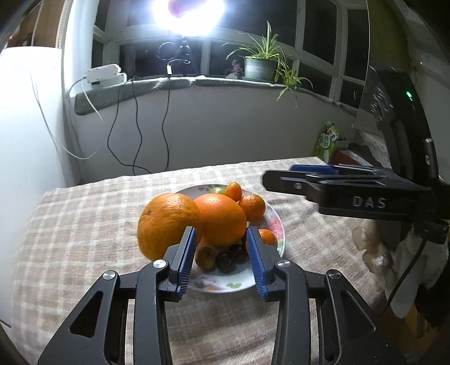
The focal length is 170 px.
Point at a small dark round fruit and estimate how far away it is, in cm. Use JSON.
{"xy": [225, 264], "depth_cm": 18.6}
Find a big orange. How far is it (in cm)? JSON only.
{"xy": [164, 218], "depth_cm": 14.1}
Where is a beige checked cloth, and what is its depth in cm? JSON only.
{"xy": [81, 232], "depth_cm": 20.8}
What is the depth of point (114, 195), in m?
0.287
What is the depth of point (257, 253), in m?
0.088
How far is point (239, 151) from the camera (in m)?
0.724
